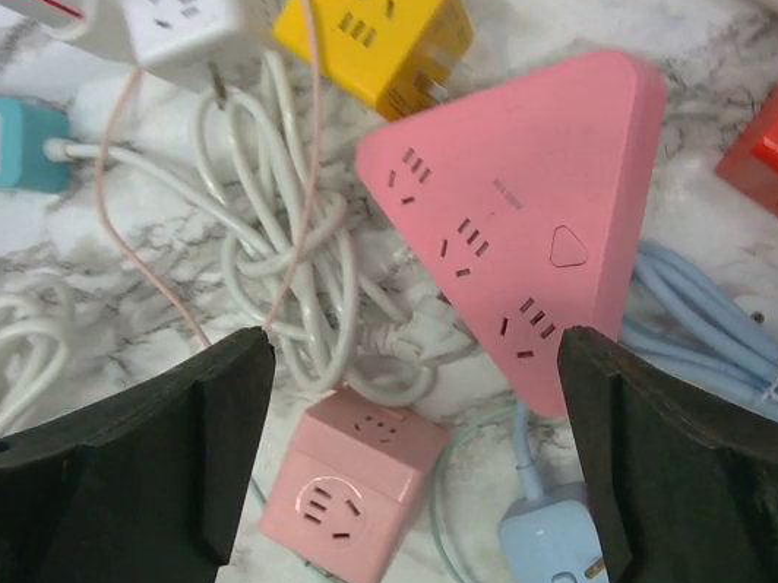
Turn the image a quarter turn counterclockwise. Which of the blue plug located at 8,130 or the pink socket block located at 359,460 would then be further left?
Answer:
the blue plug
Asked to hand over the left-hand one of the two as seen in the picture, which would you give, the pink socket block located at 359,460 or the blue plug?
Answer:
the blue plug
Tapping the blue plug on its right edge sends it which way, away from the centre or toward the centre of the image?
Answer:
away from the centre
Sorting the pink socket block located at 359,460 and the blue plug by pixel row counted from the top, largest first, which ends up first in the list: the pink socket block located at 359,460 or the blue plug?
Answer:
the pink socket block
